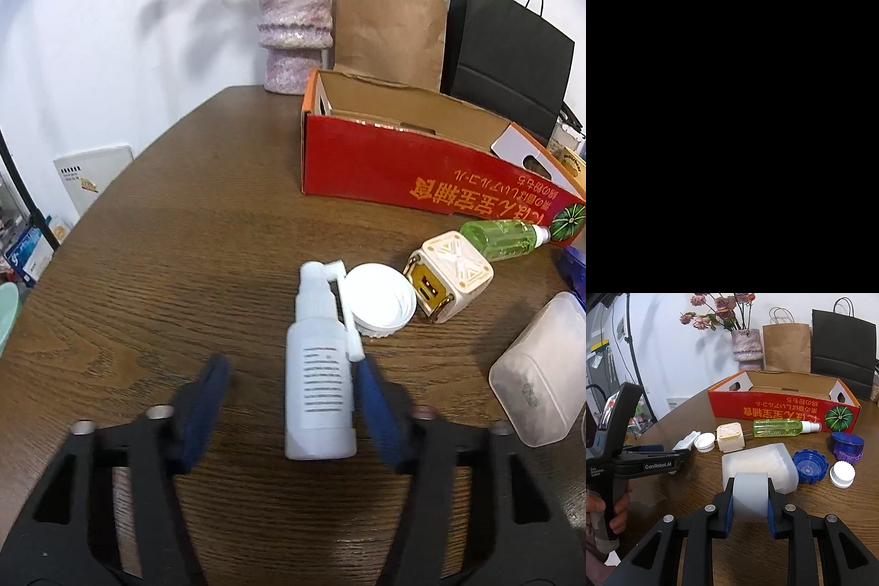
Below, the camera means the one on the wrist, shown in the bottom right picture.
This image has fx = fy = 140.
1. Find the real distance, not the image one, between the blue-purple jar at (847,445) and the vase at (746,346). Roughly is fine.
~51 cm.
